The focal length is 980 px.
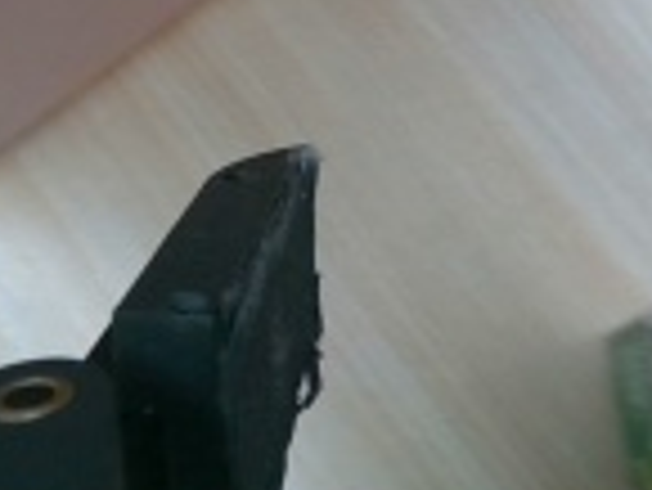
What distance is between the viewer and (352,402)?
187 millimetres

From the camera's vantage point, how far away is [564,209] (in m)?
0.189

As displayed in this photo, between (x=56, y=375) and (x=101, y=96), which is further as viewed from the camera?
(x=101, y=96)

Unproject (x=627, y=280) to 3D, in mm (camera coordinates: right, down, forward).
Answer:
(59, 7, 185)

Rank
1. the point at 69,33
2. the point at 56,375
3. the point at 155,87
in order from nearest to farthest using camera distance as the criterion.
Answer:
the point at 56,375 < the point at 69,33 < the point at 155,87

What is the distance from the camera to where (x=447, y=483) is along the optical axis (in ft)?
0.601

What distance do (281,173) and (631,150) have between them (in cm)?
11.5

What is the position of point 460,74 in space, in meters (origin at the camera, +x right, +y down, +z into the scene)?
(0.028, -0.035, 0.196)

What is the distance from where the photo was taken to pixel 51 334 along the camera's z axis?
195mm

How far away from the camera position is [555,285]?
7.35 inches

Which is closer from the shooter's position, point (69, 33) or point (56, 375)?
point (56, 375)

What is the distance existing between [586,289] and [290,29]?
80 mm

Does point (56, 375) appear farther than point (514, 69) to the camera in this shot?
No

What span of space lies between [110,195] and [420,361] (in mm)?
69

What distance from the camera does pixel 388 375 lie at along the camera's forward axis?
187 mm

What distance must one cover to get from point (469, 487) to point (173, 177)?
0.271 feet

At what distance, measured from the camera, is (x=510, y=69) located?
195mm

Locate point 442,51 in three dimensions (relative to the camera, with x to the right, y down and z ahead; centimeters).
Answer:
(2.4, -4.0, 19.7)

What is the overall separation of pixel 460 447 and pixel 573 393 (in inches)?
0.92

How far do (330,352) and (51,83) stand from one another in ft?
0.239

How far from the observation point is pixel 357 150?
7.68 inches

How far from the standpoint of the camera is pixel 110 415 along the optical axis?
0.228 feet

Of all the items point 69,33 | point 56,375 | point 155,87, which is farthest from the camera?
point 155,87
